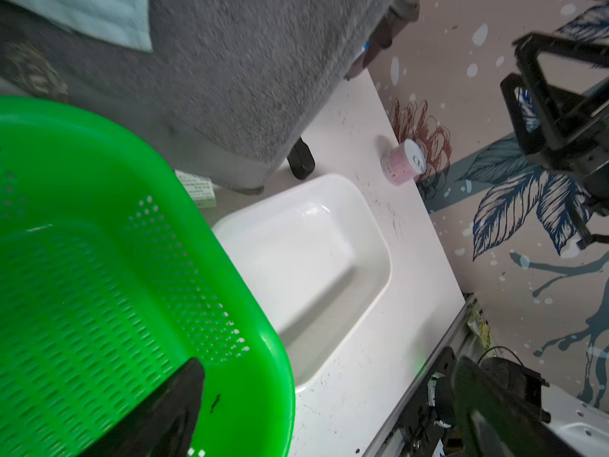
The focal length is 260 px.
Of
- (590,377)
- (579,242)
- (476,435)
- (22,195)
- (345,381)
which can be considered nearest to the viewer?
(476,435)

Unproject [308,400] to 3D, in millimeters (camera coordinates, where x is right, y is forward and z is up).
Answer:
(5, 299, -185)

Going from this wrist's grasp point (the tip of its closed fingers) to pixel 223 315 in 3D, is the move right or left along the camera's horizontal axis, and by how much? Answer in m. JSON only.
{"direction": "left", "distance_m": 0.067}

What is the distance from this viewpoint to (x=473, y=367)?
8.2 centimetres

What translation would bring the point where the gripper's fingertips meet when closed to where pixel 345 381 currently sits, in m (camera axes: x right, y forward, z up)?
(0.045, 0.238, -0.137)

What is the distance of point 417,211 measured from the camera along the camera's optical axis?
23.00 inches

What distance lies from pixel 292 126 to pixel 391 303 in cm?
33.7

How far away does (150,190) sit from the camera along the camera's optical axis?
186 mm

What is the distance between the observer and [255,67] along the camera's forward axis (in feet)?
0.603

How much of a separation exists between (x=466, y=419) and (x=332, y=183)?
0.292m

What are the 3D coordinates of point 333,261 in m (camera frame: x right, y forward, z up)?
(0.045, 0.379, -0.045)

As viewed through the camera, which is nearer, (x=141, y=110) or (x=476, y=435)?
(x=476, y=435)

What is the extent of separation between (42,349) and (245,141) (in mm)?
202

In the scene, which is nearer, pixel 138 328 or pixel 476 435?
pixel 476 435

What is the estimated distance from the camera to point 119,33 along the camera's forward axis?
0.173 m

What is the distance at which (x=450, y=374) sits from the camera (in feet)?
1.476

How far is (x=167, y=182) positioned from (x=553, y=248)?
2.197ft

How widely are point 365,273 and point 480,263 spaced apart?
404 millimetres

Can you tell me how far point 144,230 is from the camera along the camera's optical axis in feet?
0.682

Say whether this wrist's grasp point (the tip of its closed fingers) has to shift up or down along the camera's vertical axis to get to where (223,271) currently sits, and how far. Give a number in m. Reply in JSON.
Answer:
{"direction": "up", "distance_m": 0.020}

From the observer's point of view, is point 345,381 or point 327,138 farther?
point 327,138

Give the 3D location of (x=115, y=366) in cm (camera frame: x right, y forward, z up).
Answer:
(-14.5, 21.4, -9.9)

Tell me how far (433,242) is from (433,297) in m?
0.129

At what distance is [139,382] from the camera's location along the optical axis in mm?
219

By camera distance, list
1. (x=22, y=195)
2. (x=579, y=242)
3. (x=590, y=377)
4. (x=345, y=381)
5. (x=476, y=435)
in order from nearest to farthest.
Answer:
(x=476, y=435) → (x=22, y=195) → (x=345, y=381) → (x=579, y=242) → (x=590, y=377)

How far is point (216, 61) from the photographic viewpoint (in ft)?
0.598

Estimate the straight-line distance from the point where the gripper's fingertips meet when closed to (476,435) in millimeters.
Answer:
51
